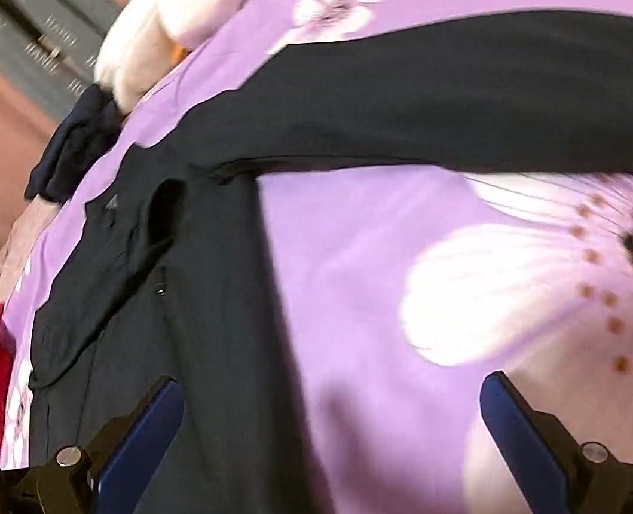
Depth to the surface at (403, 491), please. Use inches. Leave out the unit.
4.7
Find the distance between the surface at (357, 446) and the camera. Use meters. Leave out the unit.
0.142
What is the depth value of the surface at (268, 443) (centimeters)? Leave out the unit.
15.8
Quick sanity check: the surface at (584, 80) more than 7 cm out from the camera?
yes
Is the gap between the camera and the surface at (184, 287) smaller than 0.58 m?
yes
